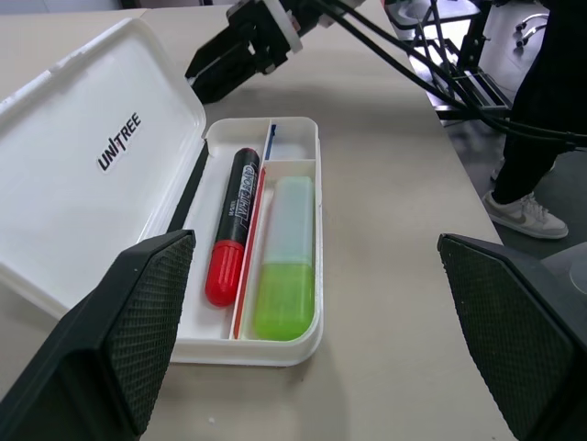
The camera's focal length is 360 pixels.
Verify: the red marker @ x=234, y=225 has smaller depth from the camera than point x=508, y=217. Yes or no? yes
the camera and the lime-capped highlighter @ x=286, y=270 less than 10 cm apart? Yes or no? no
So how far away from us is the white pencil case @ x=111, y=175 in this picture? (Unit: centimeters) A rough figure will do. Looks like 17 cm.
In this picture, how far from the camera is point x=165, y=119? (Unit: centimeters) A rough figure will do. Estimated at 22 cm.
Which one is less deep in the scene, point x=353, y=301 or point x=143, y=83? That's point x=353, y=301.
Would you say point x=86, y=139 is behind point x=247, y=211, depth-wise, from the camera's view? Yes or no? no
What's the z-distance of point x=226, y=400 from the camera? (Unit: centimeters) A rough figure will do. 14 cm, roughly.
